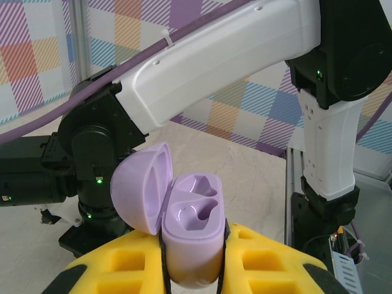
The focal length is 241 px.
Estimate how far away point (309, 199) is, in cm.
43.9
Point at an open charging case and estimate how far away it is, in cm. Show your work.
Position in the image: (191, 233)
Opposite edges: (133, 153), (221, 260)
Apparent size = √((221 - 133)² + (260 - 153)²) = 139 px
True size ≈ 4.3 cm
Distance = focal length · true size / apparent size = 241 · 4.3 / 139 = 7.5 cm
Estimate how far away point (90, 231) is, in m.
0.292
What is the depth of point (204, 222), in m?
0.080
